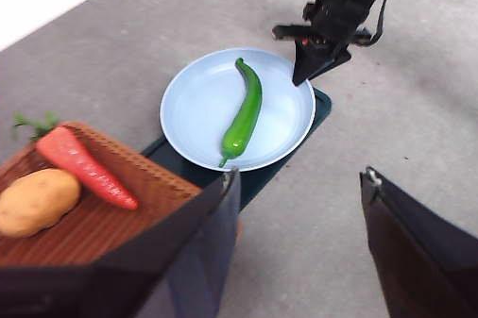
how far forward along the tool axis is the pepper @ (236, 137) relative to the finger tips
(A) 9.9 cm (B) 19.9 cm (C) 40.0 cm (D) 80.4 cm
(C)
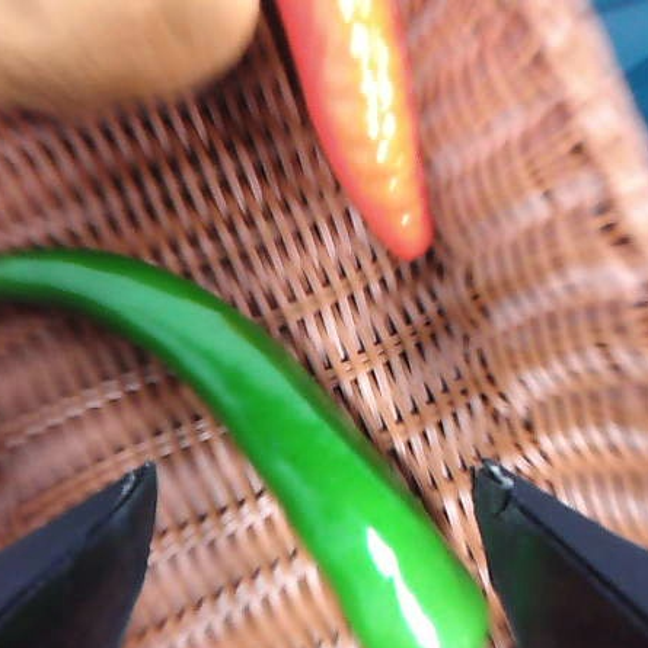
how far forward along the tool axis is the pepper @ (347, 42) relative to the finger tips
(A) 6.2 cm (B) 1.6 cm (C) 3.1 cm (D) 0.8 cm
(A)
